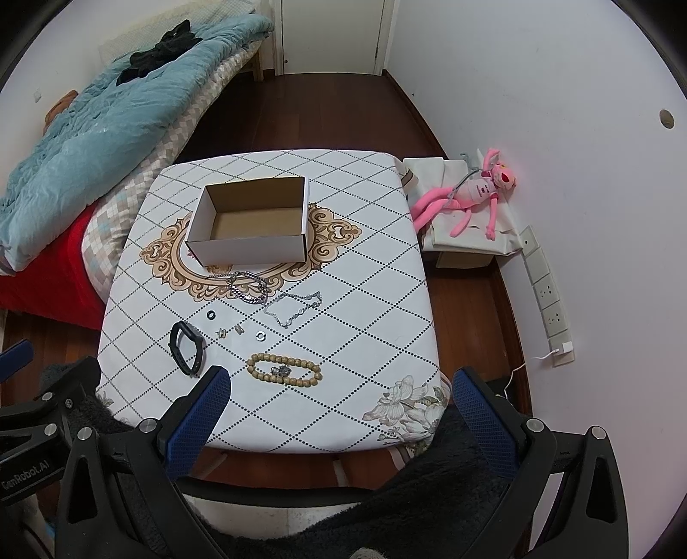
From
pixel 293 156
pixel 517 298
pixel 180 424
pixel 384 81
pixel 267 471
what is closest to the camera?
pixel 180 424

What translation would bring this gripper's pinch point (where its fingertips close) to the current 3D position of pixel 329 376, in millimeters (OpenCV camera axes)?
(-17, 74, 206)

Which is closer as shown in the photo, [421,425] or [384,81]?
[421,425]

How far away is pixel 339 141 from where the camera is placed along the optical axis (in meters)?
1.220

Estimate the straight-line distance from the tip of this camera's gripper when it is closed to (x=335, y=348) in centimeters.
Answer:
22.6

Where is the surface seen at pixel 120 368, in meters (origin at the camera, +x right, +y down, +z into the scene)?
(-0.355, 0.123, 0.303)

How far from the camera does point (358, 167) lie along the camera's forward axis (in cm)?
50.5

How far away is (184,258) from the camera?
15.48 inches

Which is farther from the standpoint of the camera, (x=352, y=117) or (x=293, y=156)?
(x=352, y=117)

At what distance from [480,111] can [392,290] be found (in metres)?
0.929

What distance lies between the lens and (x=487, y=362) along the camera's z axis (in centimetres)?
79.1

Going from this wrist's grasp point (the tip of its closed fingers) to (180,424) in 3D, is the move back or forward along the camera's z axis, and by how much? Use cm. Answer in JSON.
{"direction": "back", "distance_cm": 6.3}

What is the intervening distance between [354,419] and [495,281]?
2.683 ft

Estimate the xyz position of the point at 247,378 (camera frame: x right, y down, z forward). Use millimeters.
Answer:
(-124, 115, 326)

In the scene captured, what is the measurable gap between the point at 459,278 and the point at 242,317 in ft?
2.654

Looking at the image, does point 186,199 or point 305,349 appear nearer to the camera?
point 305,349

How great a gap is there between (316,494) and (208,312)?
12.33 inches

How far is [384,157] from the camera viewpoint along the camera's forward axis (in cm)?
52.5

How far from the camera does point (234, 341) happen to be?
1.131 feet

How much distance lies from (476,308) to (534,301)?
0.773ft

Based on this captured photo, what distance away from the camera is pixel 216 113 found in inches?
52.69

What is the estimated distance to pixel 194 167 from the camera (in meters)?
0.490

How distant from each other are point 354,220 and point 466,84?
98.0 cm

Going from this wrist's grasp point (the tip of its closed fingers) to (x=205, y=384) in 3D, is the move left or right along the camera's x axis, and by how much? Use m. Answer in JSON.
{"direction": "left", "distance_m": 0.054}

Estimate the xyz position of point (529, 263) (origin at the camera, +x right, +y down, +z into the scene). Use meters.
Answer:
(0.598, -0.091, 0.684)

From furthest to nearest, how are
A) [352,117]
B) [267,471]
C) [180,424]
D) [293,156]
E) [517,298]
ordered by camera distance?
[352,117] → [517,298] → [267,471] → [293,156] → [180,424]

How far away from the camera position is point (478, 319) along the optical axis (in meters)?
0.855
